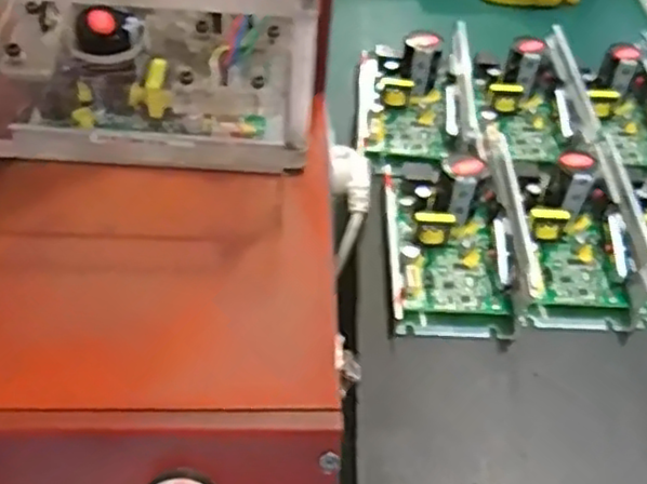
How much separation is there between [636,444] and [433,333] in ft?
0.414

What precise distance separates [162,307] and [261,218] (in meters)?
0.068

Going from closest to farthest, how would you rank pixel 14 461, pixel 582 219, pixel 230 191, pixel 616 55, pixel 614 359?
pixel 14 461
pixel 230 191
pixel 614 359
pixel 582 219
pixel 616 55

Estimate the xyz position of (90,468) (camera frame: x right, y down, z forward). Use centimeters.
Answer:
(-9.2, 9.0, 28.8)

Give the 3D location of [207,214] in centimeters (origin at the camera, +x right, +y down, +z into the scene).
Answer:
(-5.7, -1.3, 35.8)

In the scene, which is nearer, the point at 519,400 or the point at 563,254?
the point at 519,400

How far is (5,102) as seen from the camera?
1.214ft

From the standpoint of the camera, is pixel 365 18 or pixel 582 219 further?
pixel 365 18

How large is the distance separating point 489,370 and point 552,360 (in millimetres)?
38

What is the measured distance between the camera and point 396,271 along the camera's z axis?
1.405ft

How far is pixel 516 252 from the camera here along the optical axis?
1.372ft

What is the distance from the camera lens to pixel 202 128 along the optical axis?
1.191 feet

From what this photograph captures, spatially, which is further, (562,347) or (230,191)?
(562,347)

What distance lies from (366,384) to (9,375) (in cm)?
18.3

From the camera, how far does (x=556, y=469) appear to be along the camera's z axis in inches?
14.54

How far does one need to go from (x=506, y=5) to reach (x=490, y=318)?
0.522m

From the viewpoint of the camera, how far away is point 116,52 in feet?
1.174

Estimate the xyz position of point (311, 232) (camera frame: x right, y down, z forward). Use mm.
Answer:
(-6, -4, 353)

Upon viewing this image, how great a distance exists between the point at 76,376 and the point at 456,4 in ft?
2.206

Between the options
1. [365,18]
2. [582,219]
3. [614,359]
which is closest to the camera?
[614,359]

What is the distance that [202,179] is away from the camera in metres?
0.373

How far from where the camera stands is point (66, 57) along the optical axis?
367mm

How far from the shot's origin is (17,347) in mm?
301
